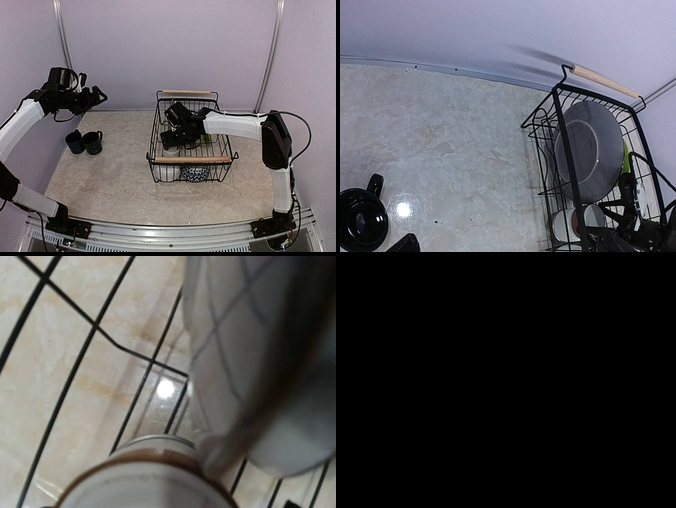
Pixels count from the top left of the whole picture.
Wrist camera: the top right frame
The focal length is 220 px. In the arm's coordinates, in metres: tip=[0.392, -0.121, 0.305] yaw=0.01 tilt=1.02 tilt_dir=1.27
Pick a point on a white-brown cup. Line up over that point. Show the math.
White-brown cup: pixel (569, 222)
Going straight down, the gripper lands at: (431, 242)
Offset right in the image ≈ 0.240 m
Offset up in the image ≈ 0.038 m
Image right, in the arm's axes = (cos(yaw), sin(yaw)) = (cos(0.01), sin(0.01)) = (1.000, 0.010)
Image up, in the arm's axes = (-sin(yaw), cos(yaw)) = (-0.010, 1.000)
Move = offset right × image right + offset up × image up = 0.240 × (1.000, 0.010) + 0.038 × (-0.010, 1.000) = (0.240, 0.040) m
Goal = tip + move = (0.392, -0.121) + (0.240, 0.040) = (0.632, -0.081) m
Distance to move = √(0.240² + 0.040²) = 0.243 m
Lined up before the move (within 0.02 m)? 0.243 ≥ 0.02, so no
